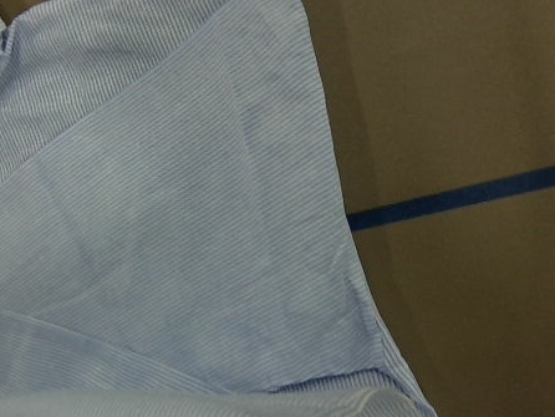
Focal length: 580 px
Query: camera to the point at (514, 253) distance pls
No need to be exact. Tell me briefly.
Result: The scene depth at the point at (514, 253) is 30 centimetres.
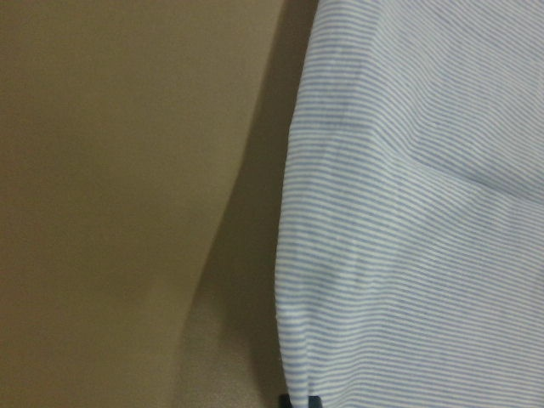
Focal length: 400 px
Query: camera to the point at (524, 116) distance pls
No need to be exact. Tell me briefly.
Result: The scene depth at the point at (524, 116) is 20 centimetres.
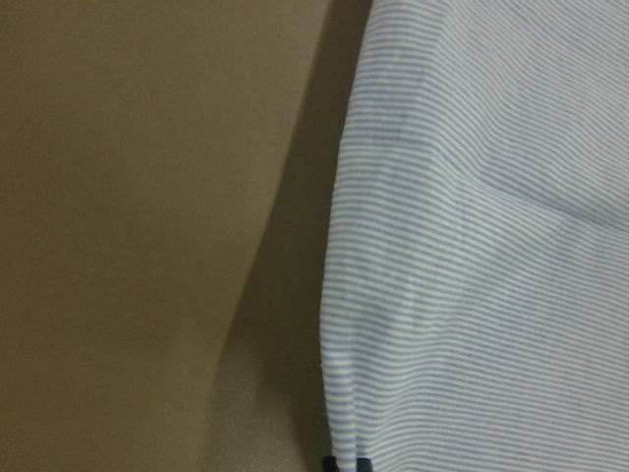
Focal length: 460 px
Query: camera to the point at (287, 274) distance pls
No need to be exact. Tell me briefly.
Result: The scene depth at the point at (287, 274) is 17 centimetres.
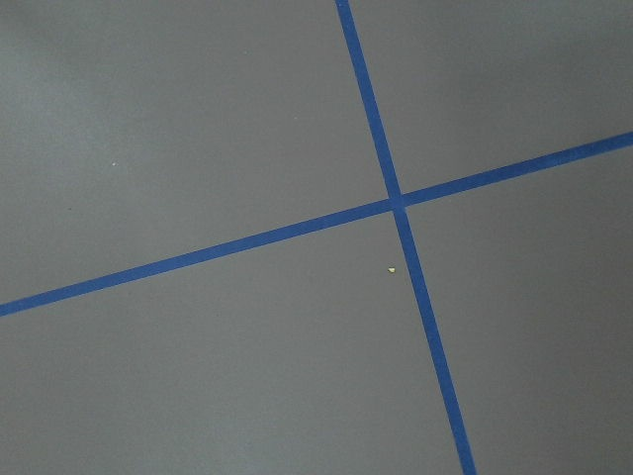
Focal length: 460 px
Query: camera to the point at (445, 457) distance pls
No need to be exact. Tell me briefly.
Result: The scene depth at the point at (445, 457) is 35 centimetres.
